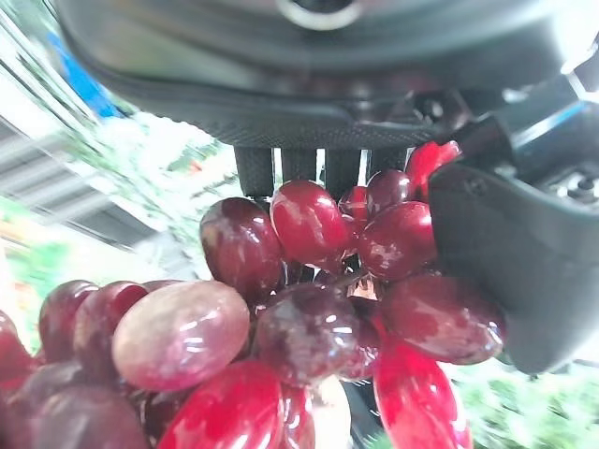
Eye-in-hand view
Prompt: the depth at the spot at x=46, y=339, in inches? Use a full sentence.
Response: The distance between the lens and the spot at x=46, y=339 is 3.1 in.

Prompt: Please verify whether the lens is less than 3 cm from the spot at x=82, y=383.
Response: No

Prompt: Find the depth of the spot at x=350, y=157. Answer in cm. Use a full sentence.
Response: The range from the camera to the spot at x=350, y=157 is 11.0 cm.

